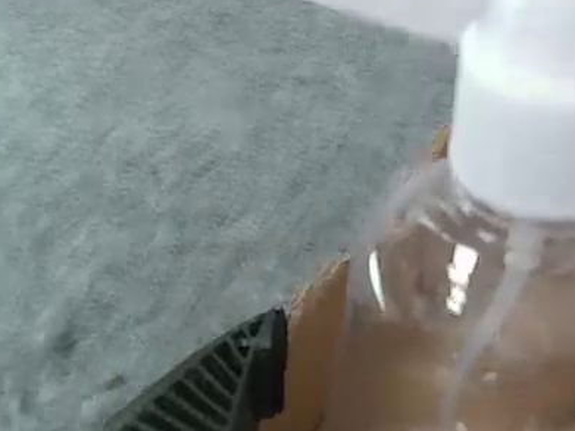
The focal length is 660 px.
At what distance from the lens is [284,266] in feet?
0.73

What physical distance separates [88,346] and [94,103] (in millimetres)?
122

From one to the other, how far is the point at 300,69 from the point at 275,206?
9.2 cm

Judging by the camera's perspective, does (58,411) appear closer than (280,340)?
No

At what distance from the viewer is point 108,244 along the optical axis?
0.23 m

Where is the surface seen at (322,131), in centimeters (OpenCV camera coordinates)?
(1.5, -3.5, 27.4)

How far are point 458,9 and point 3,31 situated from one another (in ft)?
0.71

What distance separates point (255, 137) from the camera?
0.27m

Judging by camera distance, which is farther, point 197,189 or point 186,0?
point 186,0

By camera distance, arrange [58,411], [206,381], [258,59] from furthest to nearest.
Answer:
[258,59]
[58,411]
[206,381]

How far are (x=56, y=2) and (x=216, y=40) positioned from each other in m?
0.09

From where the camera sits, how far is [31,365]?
19.4cm

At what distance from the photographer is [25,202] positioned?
0.24 metres

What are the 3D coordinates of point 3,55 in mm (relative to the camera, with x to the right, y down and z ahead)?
(-126, -72, 310)

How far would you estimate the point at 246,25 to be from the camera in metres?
0.33

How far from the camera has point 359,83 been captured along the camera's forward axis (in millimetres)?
301

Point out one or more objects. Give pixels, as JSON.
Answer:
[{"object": "upright clear bottle", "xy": [486, 314]}]

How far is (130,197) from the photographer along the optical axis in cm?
24.4
